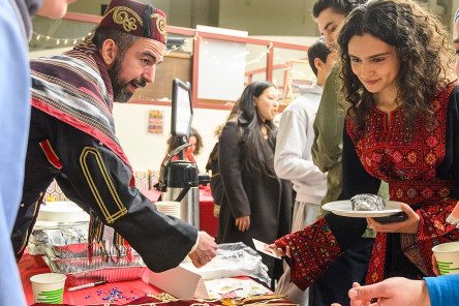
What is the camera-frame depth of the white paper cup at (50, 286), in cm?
163.8
